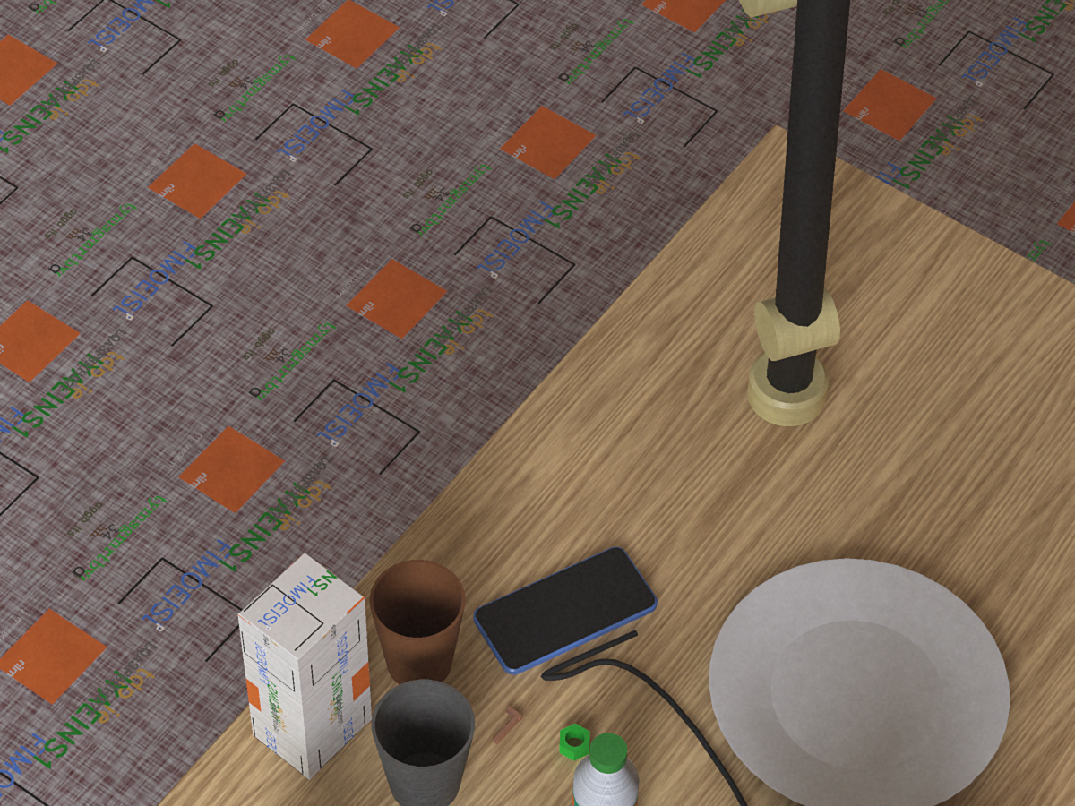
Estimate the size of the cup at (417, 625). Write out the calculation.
True span: about 10.3 cm
Endpoints: (415, 559), (420, 678)
Span in pixels = sqrt((420 - 415)^2 + (678 - 559)^2) = 119 px
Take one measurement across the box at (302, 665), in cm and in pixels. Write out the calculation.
True span: about 10.2 cm
Endpoints: (246, 673), (368, 658)
Span in pixels = sqrt((368 - 246)^2 + (673 - 658)^2) = 123 px
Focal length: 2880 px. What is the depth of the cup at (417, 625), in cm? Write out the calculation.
Depth = focal length * true span / span in pixels = 2880 * 10.3 / 119 = 249.3 cm
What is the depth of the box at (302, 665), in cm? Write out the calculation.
Depth = focal length * true span / span in pixels = 2880 * 10.2 / 123 = 238.8 cm
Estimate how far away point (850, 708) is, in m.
2.508
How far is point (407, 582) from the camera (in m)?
2.490
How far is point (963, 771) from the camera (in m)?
2.458
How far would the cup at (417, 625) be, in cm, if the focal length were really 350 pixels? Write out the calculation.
Depth = focal length * true span / span in pixels = 350 * 10.3 / 119 = 30.3 cm
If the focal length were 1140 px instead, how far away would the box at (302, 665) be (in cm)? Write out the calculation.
Depth = focal length * true span / span in pixels = 1140 * 10.2 / 123 = 94.5 cm
